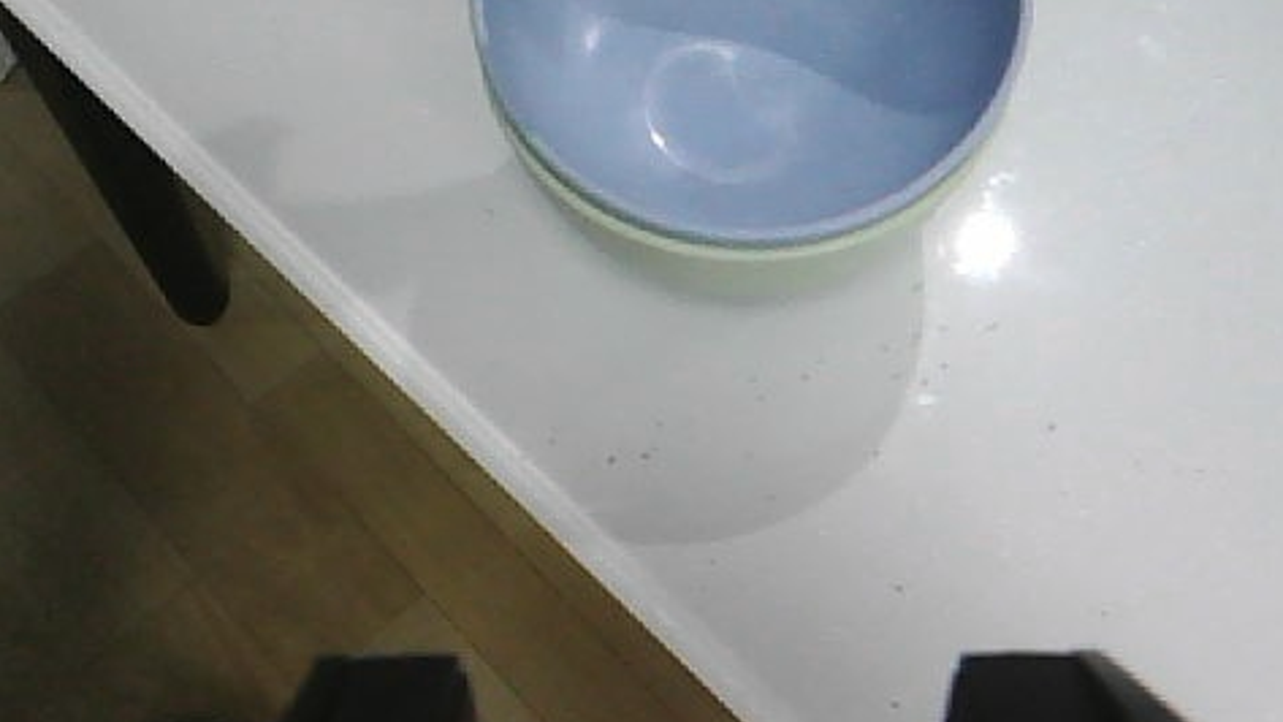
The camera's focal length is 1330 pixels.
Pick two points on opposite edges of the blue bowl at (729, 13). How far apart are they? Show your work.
Actual size ≈ 13.1 cm
Edges: (473, 13), (1021, 13)
Size in the image = 1021 - 473 = 548 px
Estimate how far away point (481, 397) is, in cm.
35.6
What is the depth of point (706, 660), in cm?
32.5
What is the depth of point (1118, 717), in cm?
9.6
